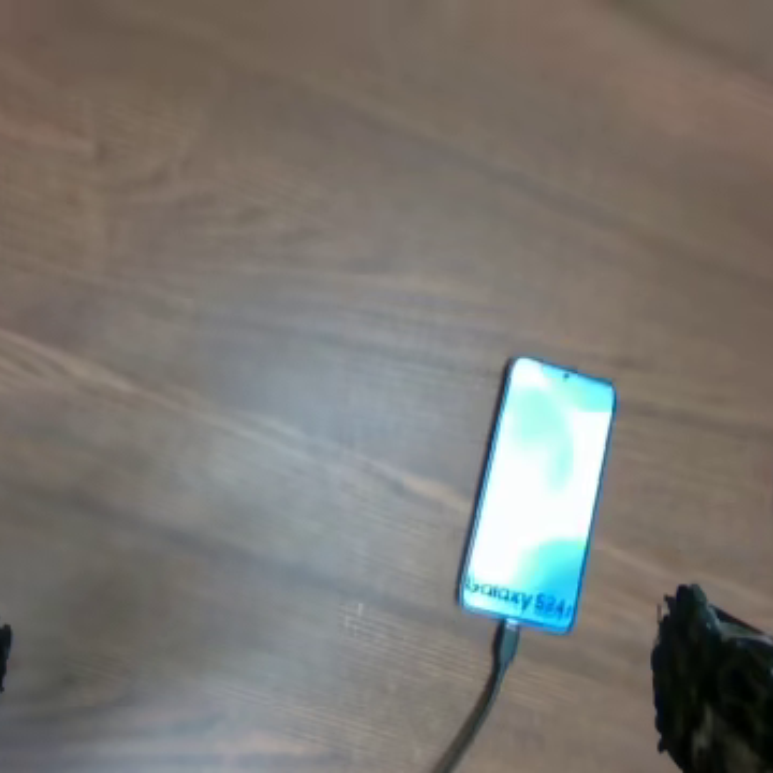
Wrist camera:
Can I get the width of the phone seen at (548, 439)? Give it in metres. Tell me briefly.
The physical width of the phone seen at (548, 439) comes out to 0.075 m.

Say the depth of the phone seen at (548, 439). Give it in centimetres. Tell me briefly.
The distance from the camera to the phone seen at (548, 439) is 43.3 cm.

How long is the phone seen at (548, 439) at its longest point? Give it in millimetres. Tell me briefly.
In real life, the phone seen at (548, 439) is about 158 mm long.

